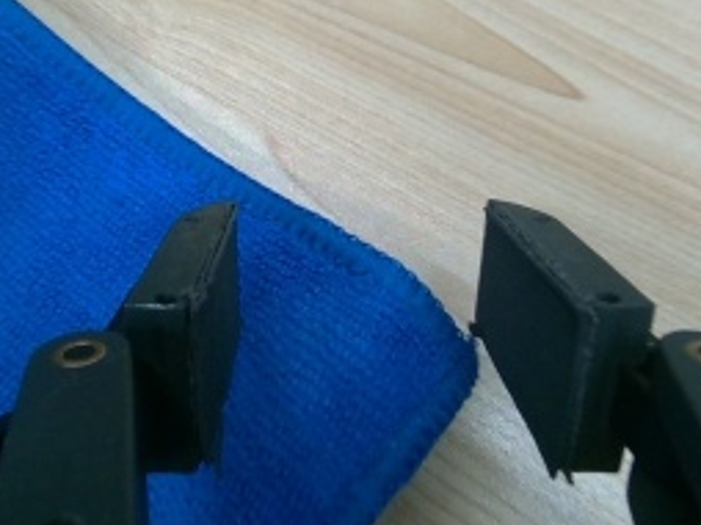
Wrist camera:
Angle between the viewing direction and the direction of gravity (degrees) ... 16 degrees
